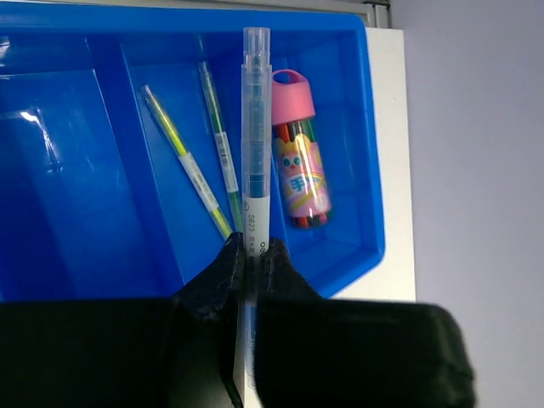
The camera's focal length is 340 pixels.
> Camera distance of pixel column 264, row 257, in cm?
11.7
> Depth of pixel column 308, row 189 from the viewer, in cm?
27.9
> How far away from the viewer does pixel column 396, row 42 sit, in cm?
41.7
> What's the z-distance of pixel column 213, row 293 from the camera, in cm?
8.3
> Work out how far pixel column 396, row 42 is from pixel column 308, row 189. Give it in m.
0.269
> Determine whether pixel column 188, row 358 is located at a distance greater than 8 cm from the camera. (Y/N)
N.
